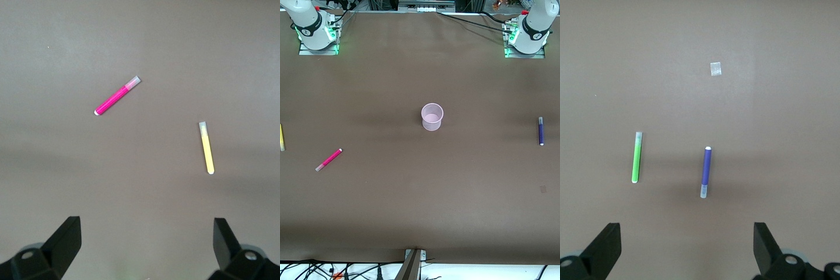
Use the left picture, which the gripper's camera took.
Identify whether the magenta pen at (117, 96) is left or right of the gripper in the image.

Should be left.

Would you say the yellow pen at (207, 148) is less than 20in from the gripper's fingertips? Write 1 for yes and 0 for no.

1

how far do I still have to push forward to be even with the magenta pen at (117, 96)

379mm or so.

